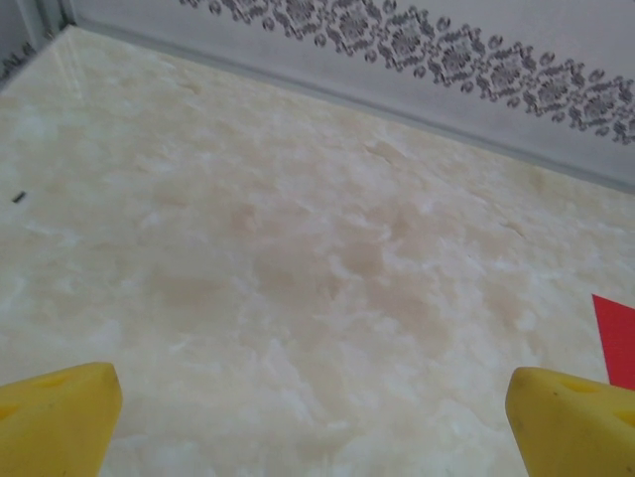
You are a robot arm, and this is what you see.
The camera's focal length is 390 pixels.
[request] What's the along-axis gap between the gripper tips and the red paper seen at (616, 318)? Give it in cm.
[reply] Something like 23.0 cm.
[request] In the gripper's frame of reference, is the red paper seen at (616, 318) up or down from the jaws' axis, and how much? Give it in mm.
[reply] Move 154 mm down.
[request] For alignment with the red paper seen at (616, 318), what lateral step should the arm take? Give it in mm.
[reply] Probably 287 mm right.
